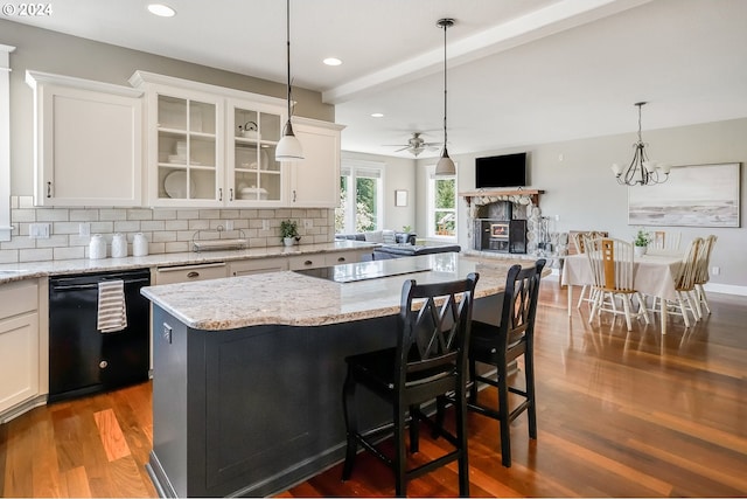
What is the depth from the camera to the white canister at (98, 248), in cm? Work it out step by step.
Opposite edges: (97, 233), (97, 259)
True span across the line of sight ≈ 19.7 cm
Span in the image = 259 - 233 = 26 px
Focal length ≈ 430 px
Depth = focal length × true span / span in the image = 430 × 19.7 / 26 = 325.8 cm
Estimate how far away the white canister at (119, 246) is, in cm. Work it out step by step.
Opposite edges: (119, 232), (119, 258)
True span across the line of sight ≈ 20.1 cm
Span in the image = 258 - 232 = 26 px
Depth = focal length × true span / span in the image = 430 × 20.1 / 26 = 332.4 cm
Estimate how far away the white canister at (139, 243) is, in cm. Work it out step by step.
Opposite edges: (140, 232), (140, 256)
True span across the line of sight ≈ 20.0 cm
Span in the image = 256 - 232 = 24 px
Depth = focal length × true span / span in the image = 430 × 20.0 / 24 = 358.3 cm
